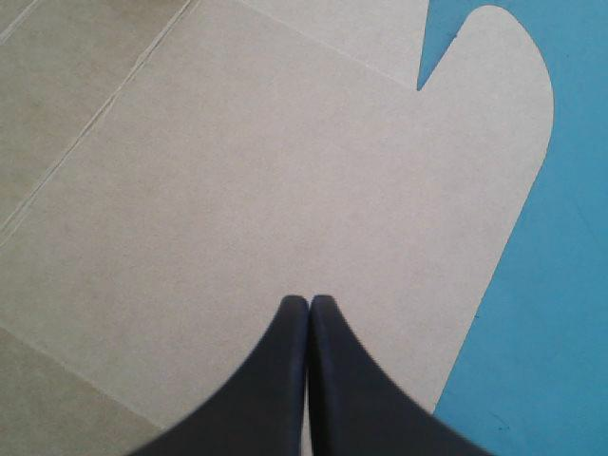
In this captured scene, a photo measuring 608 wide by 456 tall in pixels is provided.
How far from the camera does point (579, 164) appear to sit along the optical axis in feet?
1.101

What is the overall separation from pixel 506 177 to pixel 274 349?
0.285m

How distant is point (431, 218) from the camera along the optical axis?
318mm

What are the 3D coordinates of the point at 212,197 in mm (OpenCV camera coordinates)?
(-61, -6, 314)

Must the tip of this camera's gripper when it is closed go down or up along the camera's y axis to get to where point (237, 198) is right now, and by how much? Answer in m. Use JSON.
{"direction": "up", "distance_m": 0.037}

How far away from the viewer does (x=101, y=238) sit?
0.986ft

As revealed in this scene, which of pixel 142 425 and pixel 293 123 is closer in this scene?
pixel 142 425

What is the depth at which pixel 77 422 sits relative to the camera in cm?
26.7

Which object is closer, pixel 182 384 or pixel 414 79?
pixel 182 384

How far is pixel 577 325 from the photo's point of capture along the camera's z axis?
0.301m

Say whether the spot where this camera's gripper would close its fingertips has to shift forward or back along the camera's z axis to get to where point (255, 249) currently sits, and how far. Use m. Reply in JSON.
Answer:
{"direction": "forward", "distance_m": 0.182}

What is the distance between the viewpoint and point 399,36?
1.185ft

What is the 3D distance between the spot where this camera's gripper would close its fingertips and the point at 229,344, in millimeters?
177

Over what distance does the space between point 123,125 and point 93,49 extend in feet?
0.217

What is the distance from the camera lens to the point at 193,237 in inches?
11.98

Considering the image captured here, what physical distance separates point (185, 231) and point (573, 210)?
0.263 meters

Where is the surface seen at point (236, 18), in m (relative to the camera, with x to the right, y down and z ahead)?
(-0.051, -0.142, 0.358)

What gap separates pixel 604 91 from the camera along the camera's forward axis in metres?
0.355

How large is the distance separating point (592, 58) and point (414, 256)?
21.6cm

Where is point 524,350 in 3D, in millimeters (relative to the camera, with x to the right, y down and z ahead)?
(138, 90, 294)

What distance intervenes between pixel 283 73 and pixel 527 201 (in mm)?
195

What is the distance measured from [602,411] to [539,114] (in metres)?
0.201

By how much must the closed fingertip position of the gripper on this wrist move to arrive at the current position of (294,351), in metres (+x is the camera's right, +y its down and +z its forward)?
(-0.003, -0.004, -0.032)

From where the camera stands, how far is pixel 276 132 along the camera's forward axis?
331 millimetres
